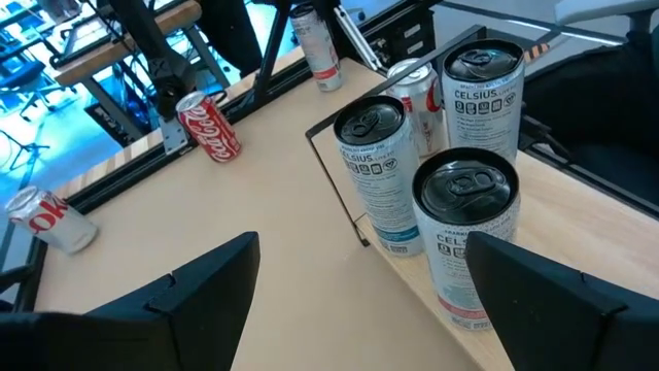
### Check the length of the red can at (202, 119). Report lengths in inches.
5.4 inches

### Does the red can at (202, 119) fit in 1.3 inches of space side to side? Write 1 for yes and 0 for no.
0

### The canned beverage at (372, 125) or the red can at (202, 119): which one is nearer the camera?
the canned beverage

